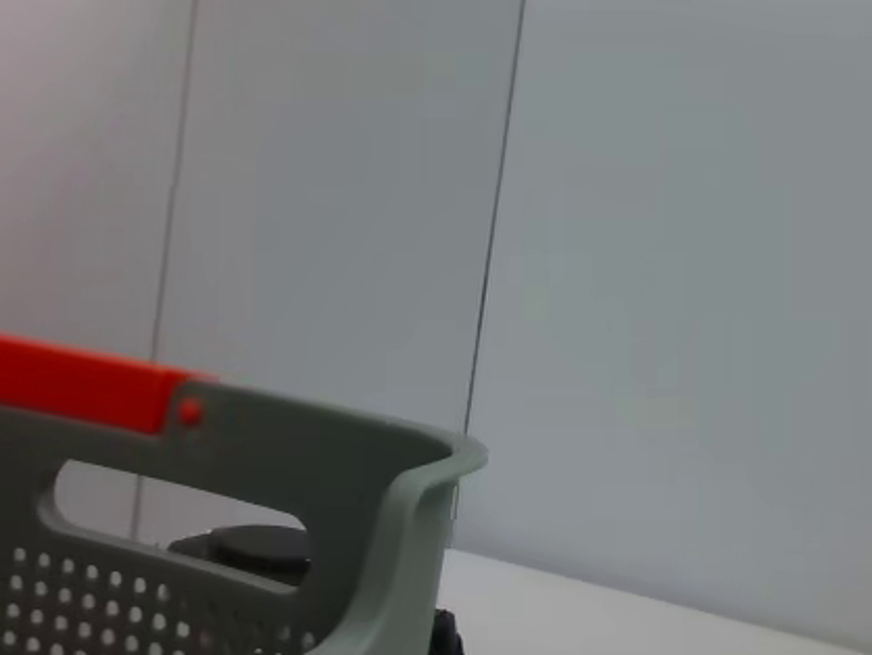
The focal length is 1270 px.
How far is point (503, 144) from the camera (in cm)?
95.5
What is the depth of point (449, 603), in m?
0.84
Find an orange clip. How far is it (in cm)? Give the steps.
Location: (15, 370)
Opposite edges: (18, 408), (29, 340)
Size in the image = √((29 - 18)² + (408 - 340)²) = 69 px
True size ≈ 2.4 cm
Distance = focal length · true size / size in the image = 1270 · 2.4 / 69 = 44.2 cm
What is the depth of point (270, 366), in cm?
72.0
